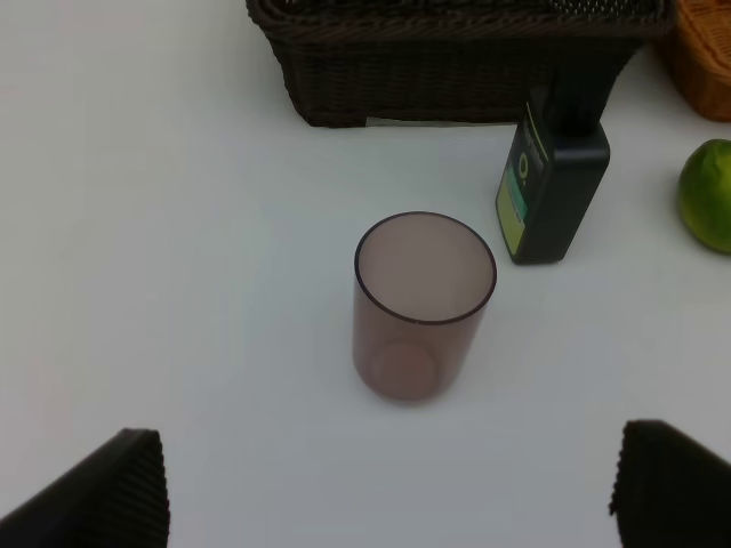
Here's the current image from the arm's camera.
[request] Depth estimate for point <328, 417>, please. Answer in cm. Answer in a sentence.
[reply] Seen from the camera, point <328, 417> lies at a depth of 39.5 centimetres.
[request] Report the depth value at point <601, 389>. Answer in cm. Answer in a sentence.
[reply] Along the camera's viewing axis, point <601, 389> is 41.9 centimetres out.
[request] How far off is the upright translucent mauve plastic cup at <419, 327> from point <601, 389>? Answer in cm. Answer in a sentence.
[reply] The upright translucent mauve plastic cup at <419, 327> lies at a distance from point <601, 389> of about 15.8 centimetres.
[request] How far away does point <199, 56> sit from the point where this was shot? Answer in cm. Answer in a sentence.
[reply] Relative to the camera, point <199, 56> sits at a depth of 60.8 centimetres.
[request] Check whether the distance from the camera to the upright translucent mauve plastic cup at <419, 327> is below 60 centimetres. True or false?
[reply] True.
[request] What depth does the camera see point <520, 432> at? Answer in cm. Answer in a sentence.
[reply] The camera is separated from point <520, 432> by 39.8 centimetres.
